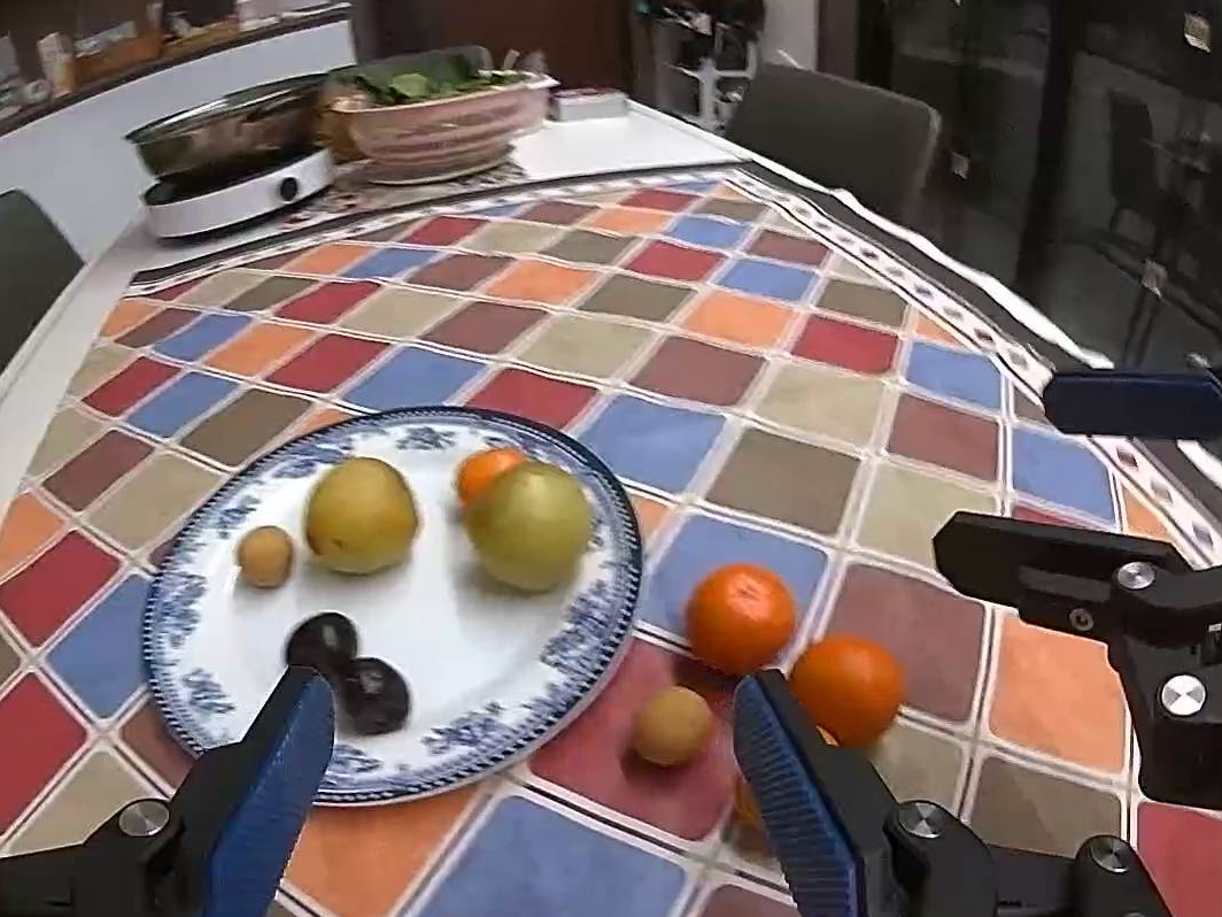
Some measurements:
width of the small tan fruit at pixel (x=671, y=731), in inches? 1.1 in
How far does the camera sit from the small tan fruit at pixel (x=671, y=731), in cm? 21.5 cm
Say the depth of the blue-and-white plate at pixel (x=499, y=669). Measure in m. 0.258 m
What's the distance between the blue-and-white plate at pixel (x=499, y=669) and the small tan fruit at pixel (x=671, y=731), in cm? 7.2 cm
